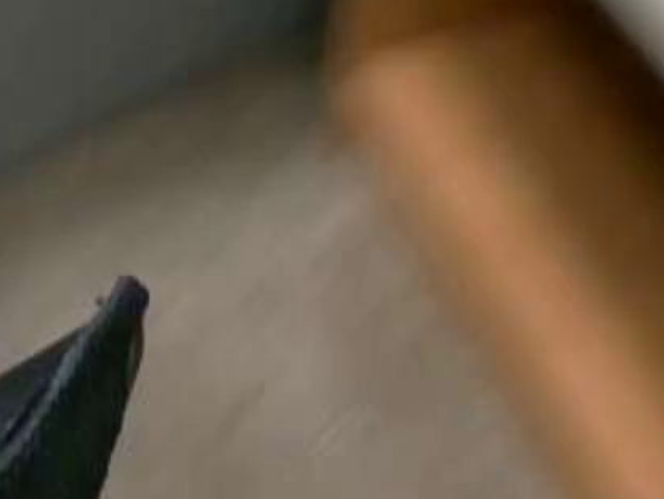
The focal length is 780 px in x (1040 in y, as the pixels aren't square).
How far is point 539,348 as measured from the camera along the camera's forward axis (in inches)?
16.92

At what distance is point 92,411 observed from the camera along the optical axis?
109 millimetres

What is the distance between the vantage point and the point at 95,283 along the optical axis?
17.87 inches

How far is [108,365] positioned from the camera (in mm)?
113

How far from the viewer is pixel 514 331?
1.451 feet

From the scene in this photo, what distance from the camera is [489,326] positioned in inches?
18.19

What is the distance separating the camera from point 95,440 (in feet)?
0.361

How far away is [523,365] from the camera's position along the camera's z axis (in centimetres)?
44.0
